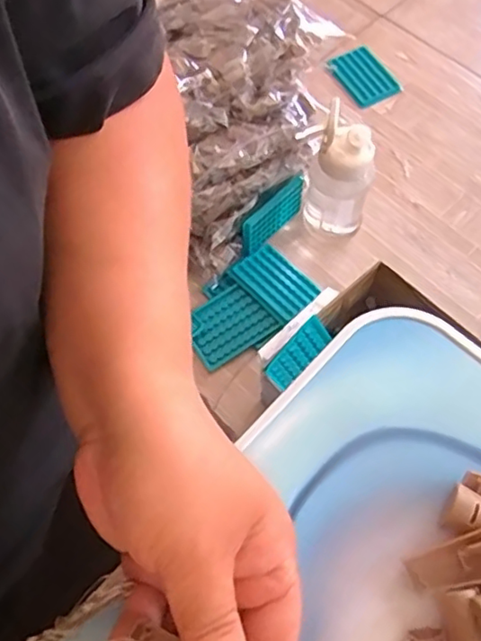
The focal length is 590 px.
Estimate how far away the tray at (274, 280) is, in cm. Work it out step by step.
Edge pixels: (244, 257), (301, 310)
True size ≈ 12.0 cm
Size in the image = √((301 − 244)² + (310 − 257)²) = 78 px
Distance = focal length × true size / size in the image = 590 × 12.0 / 78 = 90.8 cm
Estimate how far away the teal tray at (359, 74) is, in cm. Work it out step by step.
Edge pixels: (344, 52), (384, 101)
True size ≈ 11.7 cm
Size in the image = √((384 − 344)² + (101 − 52)²) = 63 px
Distance = focal length × true size / size in the image = 590 × 11.7 / 63 = 109.6 cm
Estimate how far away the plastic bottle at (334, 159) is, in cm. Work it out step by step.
Edge pixels: (339, 100), (304, 221)
True size ≈ 18.4 cm
Size in the image = √((339 − 304)² + (221 − 100)²) = 126 px
Distance = focal length × true size / size in the image = 590 × 18.4 / 126 = 86.2 cm
